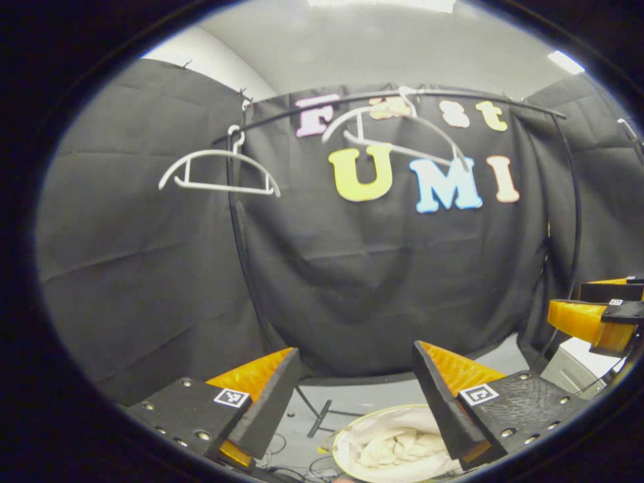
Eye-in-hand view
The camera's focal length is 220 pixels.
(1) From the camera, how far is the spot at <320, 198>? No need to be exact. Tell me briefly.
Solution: Looks like 1.09 meters.
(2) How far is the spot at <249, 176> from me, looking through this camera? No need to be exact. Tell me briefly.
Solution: 1.14 meters or so.
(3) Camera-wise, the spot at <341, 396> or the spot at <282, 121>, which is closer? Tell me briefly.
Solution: I'd say the spot at <341, 396>.
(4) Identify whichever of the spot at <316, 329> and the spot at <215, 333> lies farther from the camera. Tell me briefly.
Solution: The spot at <316, 329> is the farther one.
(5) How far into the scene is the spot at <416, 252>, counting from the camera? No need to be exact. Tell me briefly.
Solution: The camera is 0.99 meters from the spot at <416, 252>.
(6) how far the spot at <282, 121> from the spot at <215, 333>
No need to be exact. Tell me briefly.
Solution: They're about 1.40 meters apart.
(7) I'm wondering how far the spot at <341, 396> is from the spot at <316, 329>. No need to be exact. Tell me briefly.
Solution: Around 0.56 meters.
